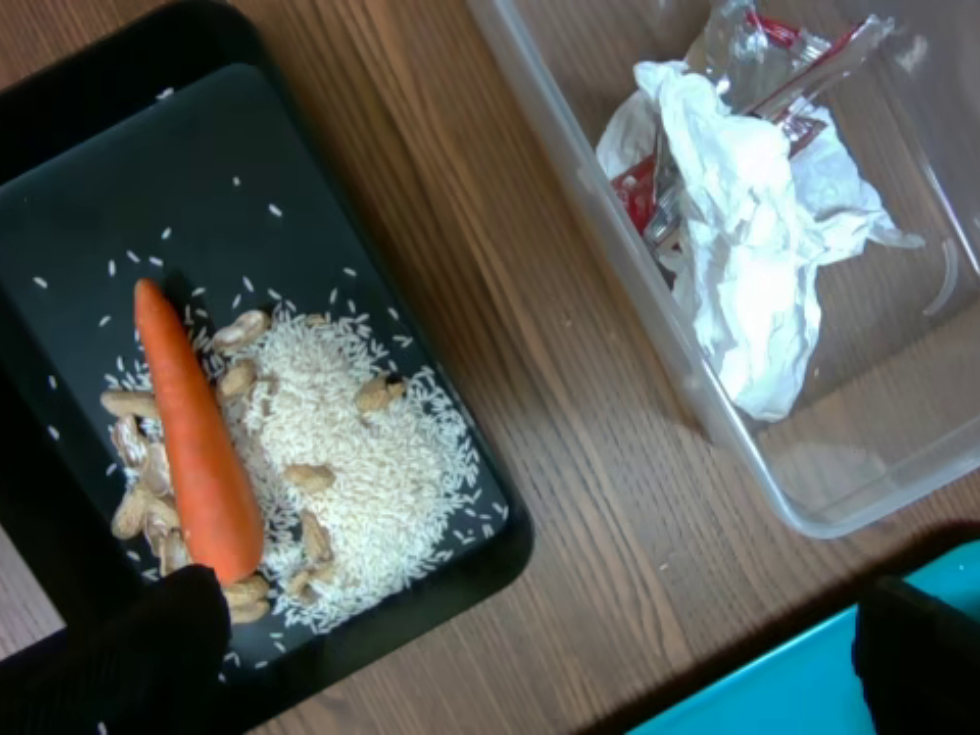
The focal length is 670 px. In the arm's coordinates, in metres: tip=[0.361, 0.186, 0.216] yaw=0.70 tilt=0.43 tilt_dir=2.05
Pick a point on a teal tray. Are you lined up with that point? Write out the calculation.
Teal tray: at (793, 693)
Spot straight below the gripper: (492, 421)
Error right in the image ~ 0.153 m
Error up in the image ~ -0.137 m
Image right, in the arm's axes = (cos(yaw), sin(yaw)) = (cos(0.70), sin(0.70)) = (0.765, 0.644)
Image up, in the arm's axes = (-sin(yaw), cos(yaw)) = (-0.644, 0.765)
Move = error right * image right + error up * image up = 0.153 * (0.765, 0.644) + (-0.137) * (-0.644, 0.765) = (0.205, -0.006) m
New position = tip + move = (0.361, 0.186) + (0.205, -0.006) = (0.566, 0.180) m
Distance to move = sqrt(0.205**2 + (-0.006)**2) = 0.205 m
Lined up (within 0.02 m)? 0.205 >= 0.02, so no
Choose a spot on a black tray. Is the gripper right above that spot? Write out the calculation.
Black tray: at (94, 160)
Spot straight below the gripper: (492, 421)
Error right in the image ~ -0.177 m
Error up in the image ~ 0.115 m
Image right, in the arm's axes = (cos(yaw), sin(yaw)) = (cos(0.70), sin(0.70)) = (0.765, 0.644)
Image up, in the arm's axes = (-sin(yaw), cos(yaw)) = (-0.644, 0.765)
Move = error right * image right + error up * image up = -0.177 * (0.765, 0.644) + 0.115 * (-0.644, 0.765) = (-0.209, -0.026) m
New position = tip + move = (0.361, 0.186) + (-0.209, -0.026) = (0.152, 0.160) m
Distance to move = sqrt((-0.209)**2 + (-0.026)**2) = 0.211 m
Lined up (within 0.02 m)? 0.211 >= 0.02, so no
